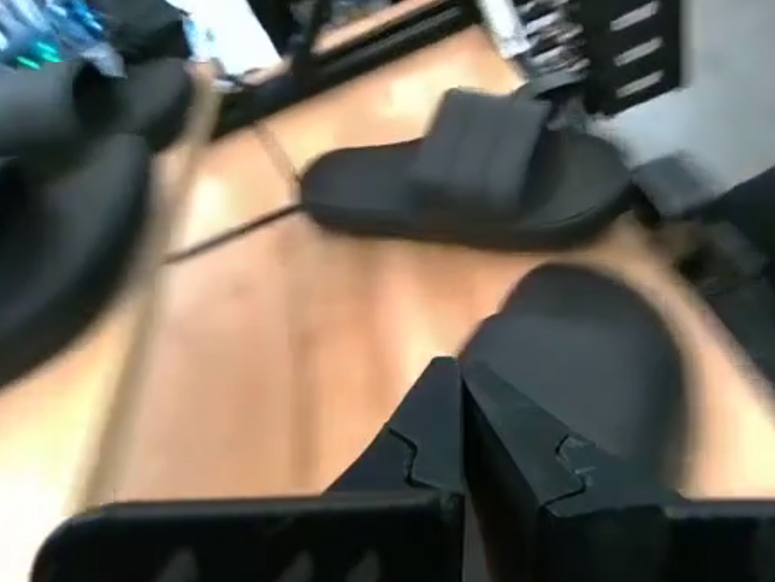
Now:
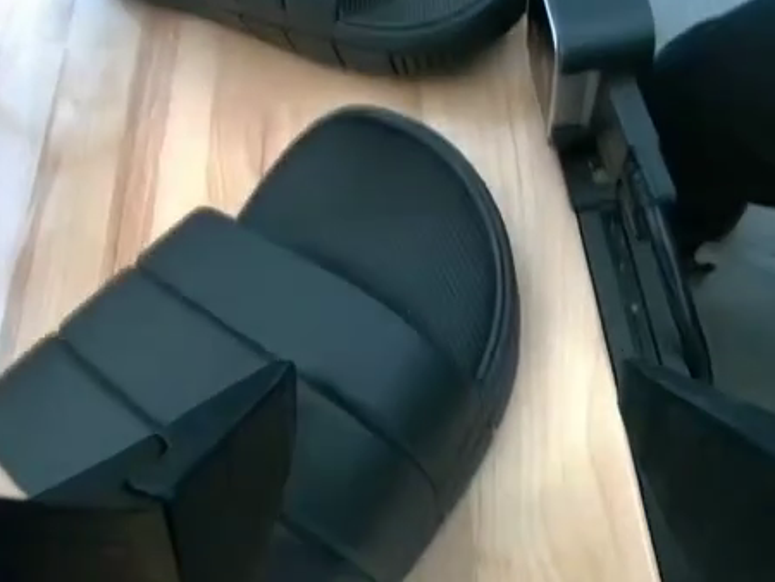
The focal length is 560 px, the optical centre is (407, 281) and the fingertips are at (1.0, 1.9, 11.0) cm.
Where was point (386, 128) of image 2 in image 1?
[570, 270]
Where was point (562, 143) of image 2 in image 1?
[682, 262]
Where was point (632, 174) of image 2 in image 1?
[735, 269]
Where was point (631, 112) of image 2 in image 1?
[726, 236]
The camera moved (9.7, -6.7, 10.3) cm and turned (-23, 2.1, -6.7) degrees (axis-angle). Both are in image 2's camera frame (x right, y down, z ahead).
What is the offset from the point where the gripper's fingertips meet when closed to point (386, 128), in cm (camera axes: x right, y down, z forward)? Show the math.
Same point in image 1: (570, 270)
Lens distortion: small
Corrected for the turn = (570, 270) rotated by (23, -2.1, 6.7) degrees = (575, 53)
Disparity in x = 575 - 386 = 189 px
Pixels from centre = 575 - 407 = 168 px
Depth = (focal length · move right - pixels from centre · move ahead) / disparity = (560 · 9.7 - 168 · 10.3) / 189 = (5432 - 1730.4) / 189 = 3701.6 / 189 = 19.6 cm
Right of the camera = (x - centre x) · depth / focal length = (386 - 407) · 19.6 / 560 = -0.7 cm
Down from the camera = (y - centre y) · depth / focal length = (128 - 281) · 19.6 / 560 = -5.4 cm
From the fingertips = (right, down, depth) - fingertips = (-0.7, -5.4, 19.6) - (1.0, 1.9, 11.0) = (-1.7, -7.3, 8.6) cm
Between the fingers? no
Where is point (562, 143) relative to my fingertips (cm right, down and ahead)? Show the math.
Same point in image 1: (682, 262)
Lens distortion: small
Corrected for the turn = (682, 262) rotated by (23, -2.1, 6.7) degrees = (694, 59)
Disparity in x = 694 - 562 = 132 px
Pixels from centre = 694 - 407 = 287 px
Depth = (focal length · move right - pixels from centre · move ahead) / disparity = (560 · 9.7 - 287 · 10.3) / 132 = (5432 - 2956.1) / 132 = 2475.9 / 132 = 18.8 cm
Right of the camera = (x - centre x) · depth / focal length = (562 - 407) · 18.8 / 560 = 5.2 cm
Down from the camera = (y - centre y) · depth / focal length = (143 - 281) · 18.8 / 560 = -4.6 cm
From the fingertips = (right, down, depth) - fingertips = (5.2, -4.6, 18.8) - (1.0, 1.9, 11.0) = (4.2, -6.5, 7.8) cm
Between the fingers? no
